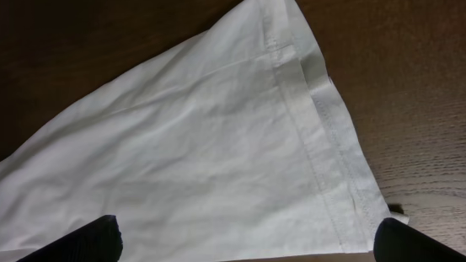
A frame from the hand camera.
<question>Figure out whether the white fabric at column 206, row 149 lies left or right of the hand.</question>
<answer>left</answer>
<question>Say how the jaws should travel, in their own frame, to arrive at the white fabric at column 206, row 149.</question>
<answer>left: 3.9 cm, down: 4.7 cm, forward: 14.5 cm</answer>
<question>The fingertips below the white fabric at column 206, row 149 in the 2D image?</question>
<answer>yes</answer>
